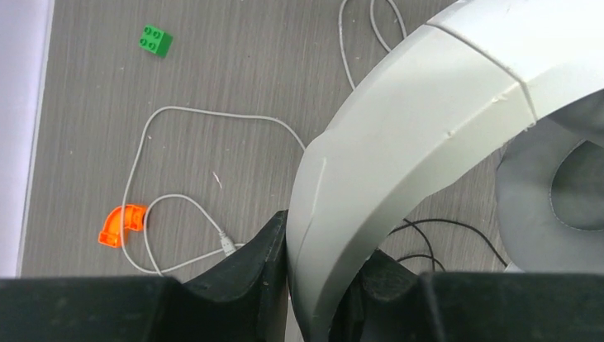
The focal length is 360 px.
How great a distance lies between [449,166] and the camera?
0.068m

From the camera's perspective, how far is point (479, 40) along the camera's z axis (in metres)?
0.073

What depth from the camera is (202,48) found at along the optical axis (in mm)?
488

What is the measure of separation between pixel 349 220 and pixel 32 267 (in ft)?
2.233

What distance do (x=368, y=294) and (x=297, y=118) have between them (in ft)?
1.270

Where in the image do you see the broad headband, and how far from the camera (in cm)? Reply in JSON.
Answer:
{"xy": [430, 125], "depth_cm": 7.1}

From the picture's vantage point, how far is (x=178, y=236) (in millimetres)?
496

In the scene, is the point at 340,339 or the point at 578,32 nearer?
the point at 578,32

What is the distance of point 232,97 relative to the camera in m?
0.473

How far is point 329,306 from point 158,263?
1.553 ft

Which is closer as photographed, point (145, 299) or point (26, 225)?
point (145, 299)

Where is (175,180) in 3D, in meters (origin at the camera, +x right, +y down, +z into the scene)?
(-0.173, 0.013, 0.498)

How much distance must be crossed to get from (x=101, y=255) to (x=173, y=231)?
0.133m

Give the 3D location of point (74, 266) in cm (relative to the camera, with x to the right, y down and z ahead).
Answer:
(-34.6, 14.6, 55.3)

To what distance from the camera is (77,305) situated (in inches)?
1.29

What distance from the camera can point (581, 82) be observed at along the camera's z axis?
6.1cm

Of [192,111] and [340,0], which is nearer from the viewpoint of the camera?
[340,0]

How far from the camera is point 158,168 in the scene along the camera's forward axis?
507 millimetres
